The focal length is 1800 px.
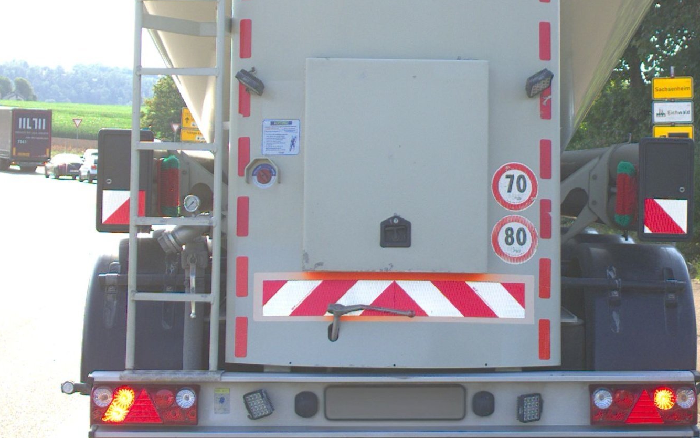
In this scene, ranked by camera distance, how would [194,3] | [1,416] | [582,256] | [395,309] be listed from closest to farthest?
1. [395,309]
2. [194,3]
3. [582,256]
4. [1,416]

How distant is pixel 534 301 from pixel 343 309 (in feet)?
2.49

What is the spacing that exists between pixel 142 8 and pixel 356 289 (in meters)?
1.62

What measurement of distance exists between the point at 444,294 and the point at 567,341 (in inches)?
22.1

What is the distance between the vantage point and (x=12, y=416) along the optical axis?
37.0 ft

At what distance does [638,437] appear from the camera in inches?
276

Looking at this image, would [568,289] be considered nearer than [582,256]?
Yes

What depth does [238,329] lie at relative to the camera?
22.7ft

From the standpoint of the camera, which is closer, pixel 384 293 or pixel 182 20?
pixel 384 293

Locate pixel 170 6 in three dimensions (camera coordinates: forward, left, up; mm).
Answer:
(7979, 795, 933)

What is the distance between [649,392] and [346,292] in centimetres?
128

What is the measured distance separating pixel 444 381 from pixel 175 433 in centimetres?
230

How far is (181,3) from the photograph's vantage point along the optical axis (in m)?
7.89

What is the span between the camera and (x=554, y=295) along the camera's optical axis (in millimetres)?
7193

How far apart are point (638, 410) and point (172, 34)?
7.90ft

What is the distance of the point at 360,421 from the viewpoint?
7.16m

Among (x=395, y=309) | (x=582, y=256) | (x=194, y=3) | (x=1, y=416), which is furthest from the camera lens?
(x=1, y=416)

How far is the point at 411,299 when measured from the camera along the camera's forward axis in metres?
7.08

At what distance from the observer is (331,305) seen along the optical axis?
7106 millimetres

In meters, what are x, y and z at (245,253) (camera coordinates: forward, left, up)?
(7.26, 0.42, -0.14)

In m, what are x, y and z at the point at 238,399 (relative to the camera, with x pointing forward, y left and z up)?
(7.15, 0.44, -0.71)

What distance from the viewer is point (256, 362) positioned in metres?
7.15
